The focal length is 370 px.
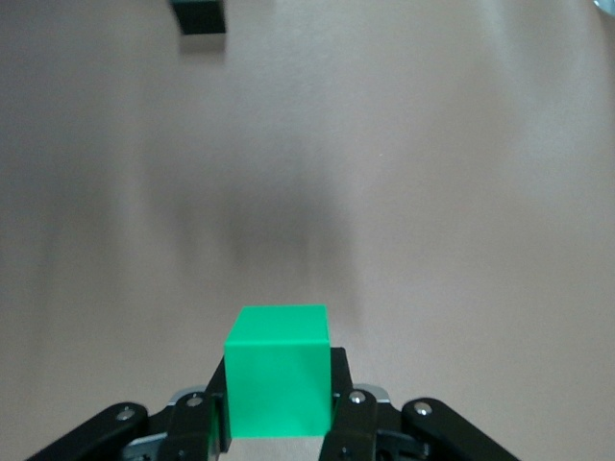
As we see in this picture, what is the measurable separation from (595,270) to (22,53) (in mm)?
456

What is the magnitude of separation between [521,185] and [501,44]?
0.380 ft

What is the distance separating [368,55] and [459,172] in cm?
11.5

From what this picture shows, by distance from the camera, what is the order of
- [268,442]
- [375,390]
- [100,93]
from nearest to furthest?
[375,390] < [268,442] < [100,93]

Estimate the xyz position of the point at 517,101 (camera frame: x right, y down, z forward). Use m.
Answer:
(0.162, -0.102, 0.288)

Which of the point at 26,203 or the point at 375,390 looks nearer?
the point at 375,390

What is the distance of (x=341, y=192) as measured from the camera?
0.274 metres

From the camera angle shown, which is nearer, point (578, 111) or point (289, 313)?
point (289, 313)

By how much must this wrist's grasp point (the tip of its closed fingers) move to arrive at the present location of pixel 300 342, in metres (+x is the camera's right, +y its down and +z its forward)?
(0.008, -0.023, -0.041)

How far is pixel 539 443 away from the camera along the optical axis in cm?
25.8

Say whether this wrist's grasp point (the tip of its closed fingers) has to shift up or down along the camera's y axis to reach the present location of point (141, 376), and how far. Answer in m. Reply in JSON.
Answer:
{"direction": "down", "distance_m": 0.039}

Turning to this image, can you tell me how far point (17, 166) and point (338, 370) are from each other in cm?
27.3

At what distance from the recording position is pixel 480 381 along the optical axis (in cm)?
26.1

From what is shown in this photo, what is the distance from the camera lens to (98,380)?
0.821 ft

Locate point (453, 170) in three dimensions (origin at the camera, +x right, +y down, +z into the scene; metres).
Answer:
(0.108, -0.046, 0.279)

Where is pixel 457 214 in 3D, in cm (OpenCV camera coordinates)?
(11.0, -1.3, 27.5)

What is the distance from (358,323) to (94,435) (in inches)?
7.43

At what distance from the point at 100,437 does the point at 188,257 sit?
0.564 ft

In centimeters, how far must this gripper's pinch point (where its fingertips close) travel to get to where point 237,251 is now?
11.9

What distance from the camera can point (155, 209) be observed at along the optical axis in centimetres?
26.6

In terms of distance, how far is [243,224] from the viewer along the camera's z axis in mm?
268

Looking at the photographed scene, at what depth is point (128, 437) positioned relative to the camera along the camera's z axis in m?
0.102

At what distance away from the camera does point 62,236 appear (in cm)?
26.0

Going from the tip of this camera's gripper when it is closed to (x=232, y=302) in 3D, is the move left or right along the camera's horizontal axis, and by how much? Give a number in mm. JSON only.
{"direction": "left", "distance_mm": 44}

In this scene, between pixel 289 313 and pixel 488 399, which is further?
pixel 488 399

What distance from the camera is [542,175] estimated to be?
28.1 centimetres

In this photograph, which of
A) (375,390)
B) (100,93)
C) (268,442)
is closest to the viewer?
(375,390)
